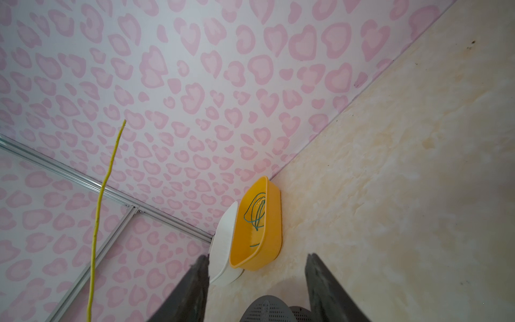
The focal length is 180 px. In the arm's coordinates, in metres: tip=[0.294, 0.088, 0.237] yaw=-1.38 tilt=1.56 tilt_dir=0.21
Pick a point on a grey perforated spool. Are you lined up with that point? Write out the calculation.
Grey perforated spool: at (267, 309)
Spot straight below the gripper: below the image
Gap right in the image ≈ -0.189 m
Gap up in the image ≈ 0.093 m
Image right, in the arm's axes = (cos(yaw), sin(yaw)) = (cos(-1.38), sin(-1.38)) = (0.190, -0.982)
Image up, in the arm's axes = (-sin(yaw), cos(yaw)) = (0.982, 0.190)
Move = gap right * image right + gap up * image up = -0.189 * (0.190, -0.982) + 0.093 * (0.982, 0.190) = (0.055, 0.203) m
Goal = tip + move = (0.294, 0.088) + (0.055, 0.203) = (0.349, 0.291) m
Distance to move = sqrt(0.055^2 + 0.203^2) = 0.210 m
Lined up (within 0.02 m)? 0.210 >= 0.02, so no
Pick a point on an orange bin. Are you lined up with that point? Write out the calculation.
Orange bin: at (254, 259)
Spot straight below the gripper: below the image
Gap right in the image ≈ -0.242 m
Gap up in the image ≈ 0.212 m
Image right, in the arm's axes = (cos(yaw), sin(yaw)) = (cos(-1.38), sin(-1.38)) = (0.190, -0.982)
Image up, in the arm's axes = (-sin(yaw), cos(yaw)) = (0.982, 0.190)
Move = gap right * image right + gap up * image up = -0.242 * (0.190, -0.982) + 0.212 * (0.982, 0.190) = (0.162, 0.278) m
Goal = tip + move = (0.294, 0.088) + (0.162, 0.278) = (0.456, 0.366) m
Distance to move = sqrt(0.162^2 + 0.278^2) = 0.322 m
Lined up (within 0.02 m)? 0.322 >= 0.02, so no
